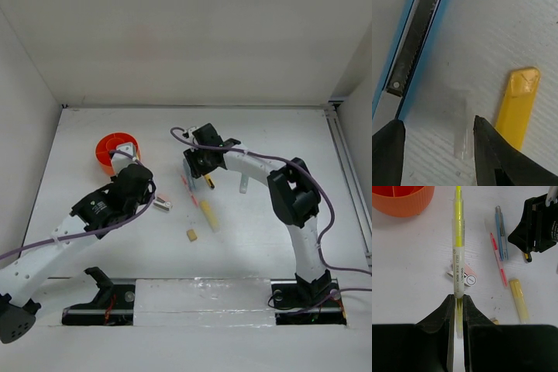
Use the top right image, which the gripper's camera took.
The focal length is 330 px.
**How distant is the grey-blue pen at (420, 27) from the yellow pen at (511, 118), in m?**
0.060 meters

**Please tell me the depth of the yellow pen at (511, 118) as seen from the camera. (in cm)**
15.7 centimeters

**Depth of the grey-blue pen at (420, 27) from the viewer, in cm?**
14.6 centimeters

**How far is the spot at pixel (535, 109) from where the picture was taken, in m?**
0.160 meters

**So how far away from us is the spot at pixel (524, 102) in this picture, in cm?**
15.5 centimeters

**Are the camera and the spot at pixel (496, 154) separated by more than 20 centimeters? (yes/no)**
no

